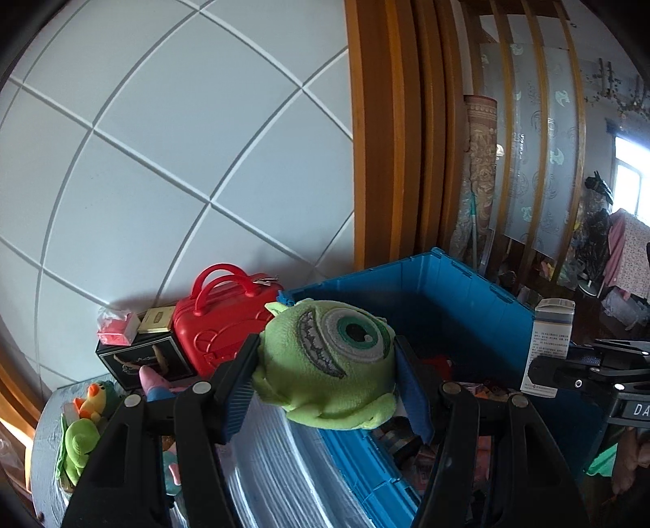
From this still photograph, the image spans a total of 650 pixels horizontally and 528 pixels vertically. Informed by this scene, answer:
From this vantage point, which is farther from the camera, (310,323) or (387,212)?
(387,212)

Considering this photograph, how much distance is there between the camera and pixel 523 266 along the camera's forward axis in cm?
106.9

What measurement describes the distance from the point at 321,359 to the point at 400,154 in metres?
0.750

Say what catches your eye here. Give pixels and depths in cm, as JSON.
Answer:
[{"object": "green plush toy", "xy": [325, 366], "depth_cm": 9.1}]

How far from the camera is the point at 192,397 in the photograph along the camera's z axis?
0.067m

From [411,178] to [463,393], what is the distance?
2.544 feet

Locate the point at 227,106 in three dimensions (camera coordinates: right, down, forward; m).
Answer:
(-0.253, -0.440, 0.504)

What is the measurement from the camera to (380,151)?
67.0 centimetres

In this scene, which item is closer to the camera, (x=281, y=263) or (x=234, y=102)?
(x=234, y=102)

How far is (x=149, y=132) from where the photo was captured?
1.412ft

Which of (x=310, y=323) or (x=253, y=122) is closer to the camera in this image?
(x=310, y=323)

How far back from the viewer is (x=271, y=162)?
25.27 inches

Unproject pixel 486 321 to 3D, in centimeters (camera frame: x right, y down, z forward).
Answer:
(35.2, 10.0, 45.4)

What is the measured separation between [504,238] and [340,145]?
1149 millimetres

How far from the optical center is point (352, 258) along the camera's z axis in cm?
95.2

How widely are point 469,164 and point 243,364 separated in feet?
3.956

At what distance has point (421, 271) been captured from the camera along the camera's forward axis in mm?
598

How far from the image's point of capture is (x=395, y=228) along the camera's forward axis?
0.813m
